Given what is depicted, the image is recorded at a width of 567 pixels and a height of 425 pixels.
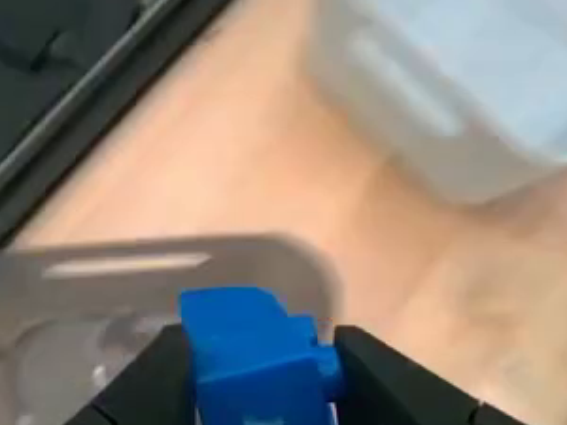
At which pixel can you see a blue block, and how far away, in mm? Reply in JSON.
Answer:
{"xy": [252, 403], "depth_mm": 88}

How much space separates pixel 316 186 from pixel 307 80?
5.5 cm

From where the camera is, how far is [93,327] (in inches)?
9.84

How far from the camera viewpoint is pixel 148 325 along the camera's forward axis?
25.4 cm

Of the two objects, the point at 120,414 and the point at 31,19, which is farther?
the point at 31,19

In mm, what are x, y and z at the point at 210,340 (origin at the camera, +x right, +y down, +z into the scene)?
(-12, 21, 97)

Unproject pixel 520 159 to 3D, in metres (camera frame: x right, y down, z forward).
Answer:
(0.088, -0.020, 0.245)

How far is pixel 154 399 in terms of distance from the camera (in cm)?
7.4

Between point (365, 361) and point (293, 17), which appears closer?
point (365, 361)

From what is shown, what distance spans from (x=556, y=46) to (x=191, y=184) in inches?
7.93

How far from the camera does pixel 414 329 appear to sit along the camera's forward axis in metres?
0.277

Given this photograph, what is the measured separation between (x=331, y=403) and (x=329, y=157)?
0.208 m

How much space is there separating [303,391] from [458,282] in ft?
0.691

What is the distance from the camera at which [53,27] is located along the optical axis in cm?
65.3

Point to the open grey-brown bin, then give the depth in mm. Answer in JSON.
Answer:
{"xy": [87, 348], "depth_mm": 247}

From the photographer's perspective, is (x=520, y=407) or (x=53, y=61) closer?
(x=520, y=407)

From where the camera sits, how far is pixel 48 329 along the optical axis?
0.807 ft

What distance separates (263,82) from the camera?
0.992 feet

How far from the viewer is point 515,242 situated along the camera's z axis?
0.978 ft
